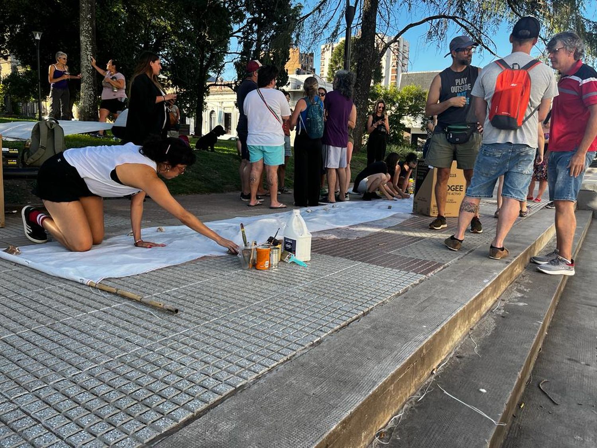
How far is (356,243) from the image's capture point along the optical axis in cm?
439

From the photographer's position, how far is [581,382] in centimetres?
255

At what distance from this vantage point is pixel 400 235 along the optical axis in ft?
15.9

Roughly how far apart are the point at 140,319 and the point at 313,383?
104 centimetres

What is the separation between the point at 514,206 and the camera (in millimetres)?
3857

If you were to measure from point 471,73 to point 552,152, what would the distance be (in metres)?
1.41

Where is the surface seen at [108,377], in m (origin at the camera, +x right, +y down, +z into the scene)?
(-0.72, 0.58, 1.72)

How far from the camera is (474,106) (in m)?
4.20

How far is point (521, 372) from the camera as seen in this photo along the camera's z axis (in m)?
2.34

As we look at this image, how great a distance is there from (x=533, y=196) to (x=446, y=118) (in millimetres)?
5054

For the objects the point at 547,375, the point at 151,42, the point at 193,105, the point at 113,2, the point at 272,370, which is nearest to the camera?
the point at 272,370

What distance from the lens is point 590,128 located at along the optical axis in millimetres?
3699

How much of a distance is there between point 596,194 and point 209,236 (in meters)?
8.71

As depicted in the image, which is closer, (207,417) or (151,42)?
(207,417)

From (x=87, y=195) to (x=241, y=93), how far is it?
11.5 feet

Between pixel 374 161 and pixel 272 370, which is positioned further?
pixel 374 161

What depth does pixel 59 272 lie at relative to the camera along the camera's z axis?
115 inches

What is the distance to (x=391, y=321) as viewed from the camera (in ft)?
7.68

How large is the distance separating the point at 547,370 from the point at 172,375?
7.35 ft

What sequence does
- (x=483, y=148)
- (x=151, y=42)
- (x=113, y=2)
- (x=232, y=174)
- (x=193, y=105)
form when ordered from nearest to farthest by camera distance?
(x=483, y=148) < (x=232, y=174) < (x=113, y=2) < (x=151, y=42) < (x=193, y=105)

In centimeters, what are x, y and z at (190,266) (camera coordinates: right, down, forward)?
(-79, 31, 331)

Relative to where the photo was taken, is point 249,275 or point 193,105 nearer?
point 249,275

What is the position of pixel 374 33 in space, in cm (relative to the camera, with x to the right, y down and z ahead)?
(240, -605, 1436)
